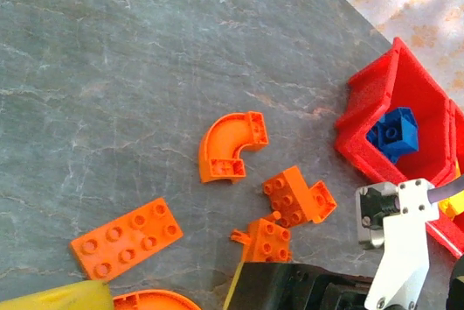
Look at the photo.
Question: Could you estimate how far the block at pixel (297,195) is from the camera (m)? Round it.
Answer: Approx. 0.29 m

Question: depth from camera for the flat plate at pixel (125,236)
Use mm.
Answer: Approx. 218 mm

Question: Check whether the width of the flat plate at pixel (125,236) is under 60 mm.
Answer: Yes

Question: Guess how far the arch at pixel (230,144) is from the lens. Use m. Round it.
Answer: Approx. 0.29 m

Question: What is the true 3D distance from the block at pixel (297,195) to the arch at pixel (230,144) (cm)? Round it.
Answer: Approx. 7 cm

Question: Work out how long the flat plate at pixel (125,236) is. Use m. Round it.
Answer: Approx. 0.06 m

